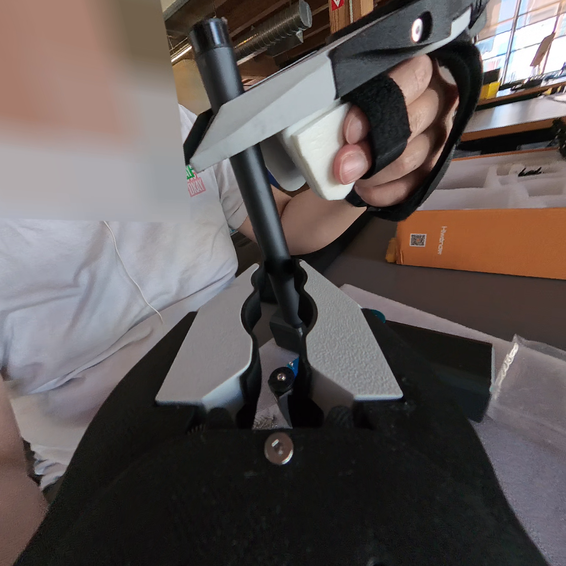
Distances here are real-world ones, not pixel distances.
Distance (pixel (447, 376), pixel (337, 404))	0.140 meters
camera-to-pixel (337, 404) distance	0.066 meters
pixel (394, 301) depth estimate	0.304 meters
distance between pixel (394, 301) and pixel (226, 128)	0.280 meters
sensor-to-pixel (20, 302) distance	0.238 meters
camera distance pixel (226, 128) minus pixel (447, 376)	-0.069 meters
